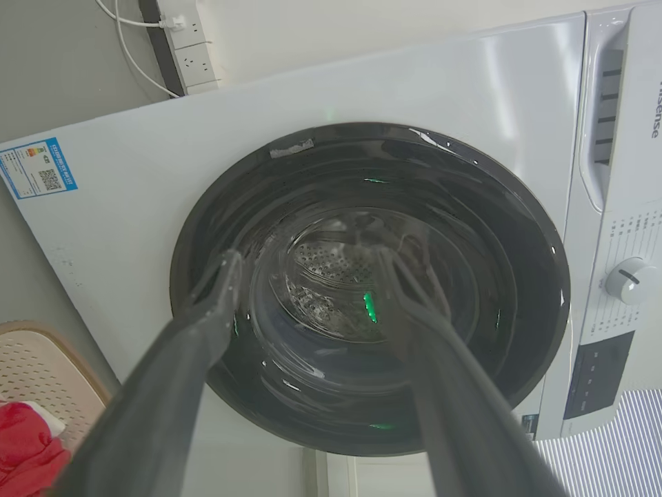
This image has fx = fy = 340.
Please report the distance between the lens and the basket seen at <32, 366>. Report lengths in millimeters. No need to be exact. about 381 mm
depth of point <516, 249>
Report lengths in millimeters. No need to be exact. about 378 mm
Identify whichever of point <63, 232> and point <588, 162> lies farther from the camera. point <63, 232>
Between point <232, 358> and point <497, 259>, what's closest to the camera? point <497, 259>
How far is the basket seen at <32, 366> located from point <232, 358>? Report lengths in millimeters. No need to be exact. about 242 mm
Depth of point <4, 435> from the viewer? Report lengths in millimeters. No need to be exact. about 364 mm
